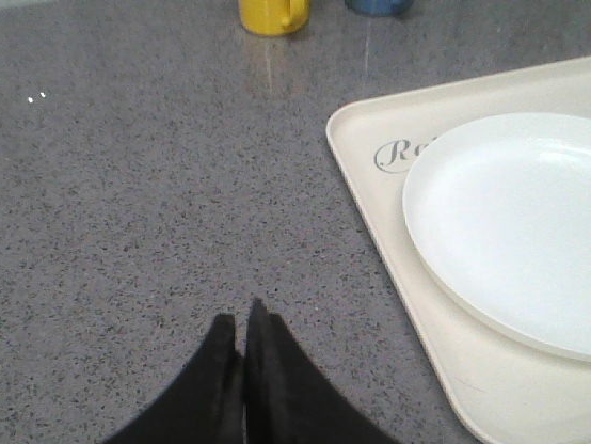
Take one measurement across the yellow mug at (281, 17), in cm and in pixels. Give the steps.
Actual size ~ 6.5 cm
Opposite edges: (240, 17), (307, 17)
Apparent size = 307 - 240 = 67 px
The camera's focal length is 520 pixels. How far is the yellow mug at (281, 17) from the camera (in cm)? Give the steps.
Distance = focal length * actual size / apparent size = 520 * 6.5 / 67 = 50.4 cm
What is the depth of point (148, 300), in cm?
30.9
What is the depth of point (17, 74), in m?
0.49
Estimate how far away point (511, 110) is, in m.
0.40
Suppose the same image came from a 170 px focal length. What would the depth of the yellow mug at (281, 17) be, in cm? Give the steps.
Distance = focal length * actual size / apparent size = 170 * 6.5 / 67 = 16.5 cm
